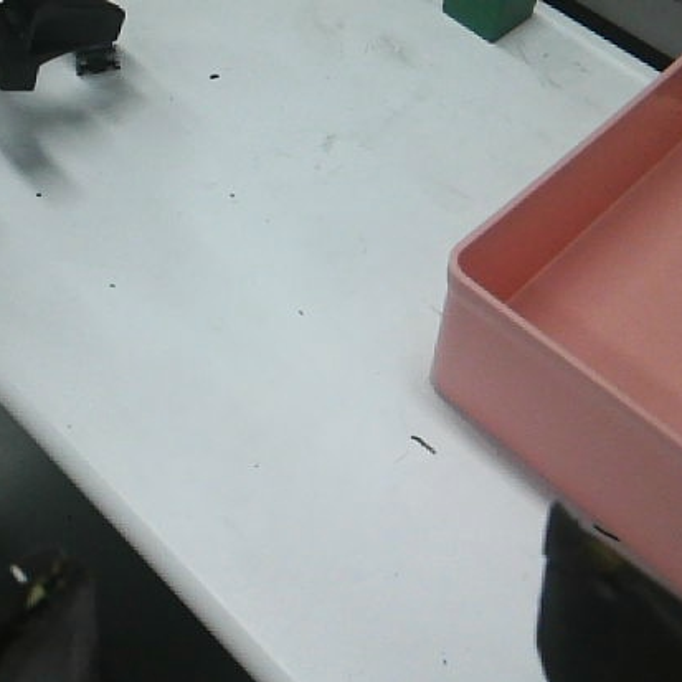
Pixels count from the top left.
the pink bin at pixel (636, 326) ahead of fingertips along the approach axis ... 13.5 in
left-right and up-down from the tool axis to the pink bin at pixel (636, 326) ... 7.3 in to the right, 2.5 in down
